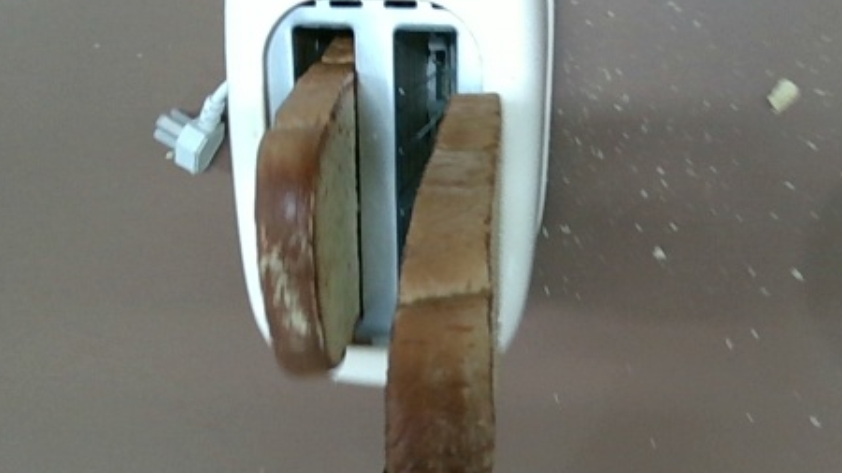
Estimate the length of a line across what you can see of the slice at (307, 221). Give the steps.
True span ≈ 11.1 cm
Edge pixels: (304, 74), (311, 373)
Span in pixels = √((311 − 304)² + (373 − 74)²) = 299 px
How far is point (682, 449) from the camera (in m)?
0.504
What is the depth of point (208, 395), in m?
0.525
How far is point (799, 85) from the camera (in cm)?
42.9
